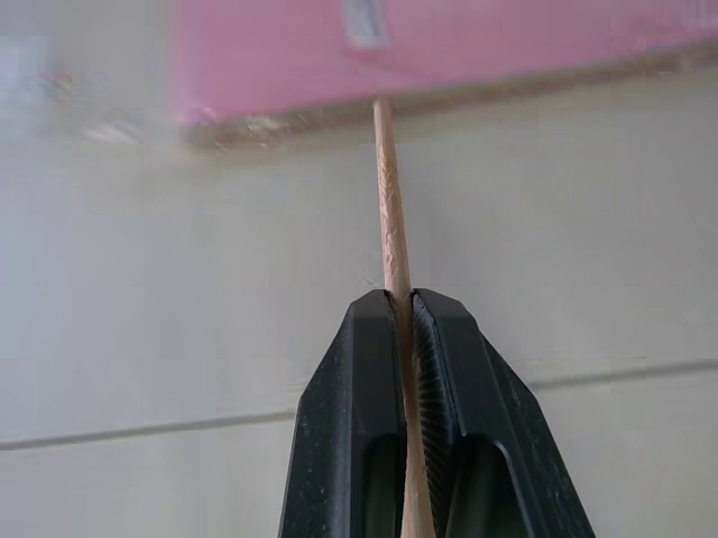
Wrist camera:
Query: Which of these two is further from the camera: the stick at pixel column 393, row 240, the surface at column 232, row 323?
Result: surface at column 232, row 323
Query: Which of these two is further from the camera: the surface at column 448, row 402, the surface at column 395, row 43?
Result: surface at column 395, row 43
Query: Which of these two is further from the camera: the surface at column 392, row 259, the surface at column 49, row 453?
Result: surface at column 49, row 453
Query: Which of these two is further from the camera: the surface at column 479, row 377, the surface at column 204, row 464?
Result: surface at column 204, row 464
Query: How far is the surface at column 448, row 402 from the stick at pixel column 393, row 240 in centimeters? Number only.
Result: 5.8
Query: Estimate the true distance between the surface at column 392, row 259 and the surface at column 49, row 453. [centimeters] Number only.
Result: 14.3
